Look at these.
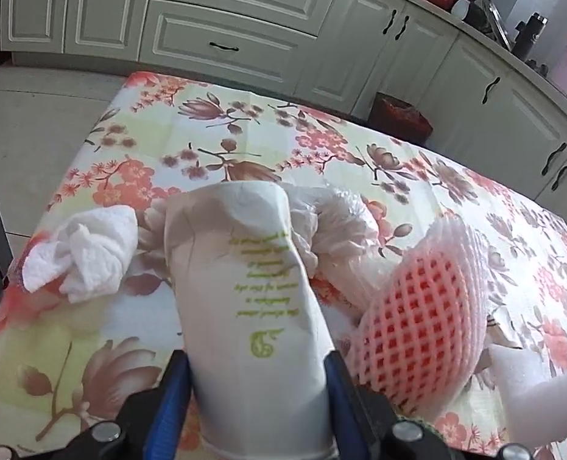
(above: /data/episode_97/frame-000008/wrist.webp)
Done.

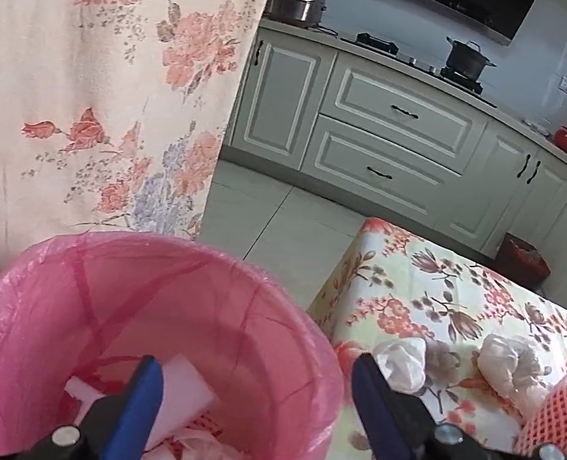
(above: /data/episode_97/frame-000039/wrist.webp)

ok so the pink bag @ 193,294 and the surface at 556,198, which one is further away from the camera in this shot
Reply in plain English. It would be the surface at 556,198.
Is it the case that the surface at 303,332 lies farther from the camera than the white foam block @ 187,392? nope
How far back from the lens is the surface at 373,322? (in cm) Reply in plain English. 38.8 cm.
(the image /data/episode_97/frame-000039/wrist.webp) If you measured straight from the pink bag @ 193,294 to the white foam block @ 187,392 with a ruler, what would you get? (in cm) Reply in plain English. My estimate is 8.8 cm.
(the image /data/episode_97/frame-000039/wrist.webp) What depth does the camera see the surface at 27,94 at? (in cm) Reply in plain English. Roughly 23.5 cm from the viewpoint.
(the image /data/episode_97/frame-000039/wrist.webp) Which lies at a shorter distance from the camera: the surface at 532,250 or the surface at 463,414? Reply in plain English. The surface at 463,414 is in front.
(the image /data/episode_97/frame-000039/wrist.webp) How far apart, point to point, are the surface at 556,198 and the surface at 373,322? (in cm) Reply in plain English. My estimate is 172.9 cm.
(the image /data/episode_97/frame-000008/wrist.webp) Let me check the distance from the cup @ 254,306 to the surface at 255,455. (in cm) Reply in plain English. About 4.4 cm, straight-line.
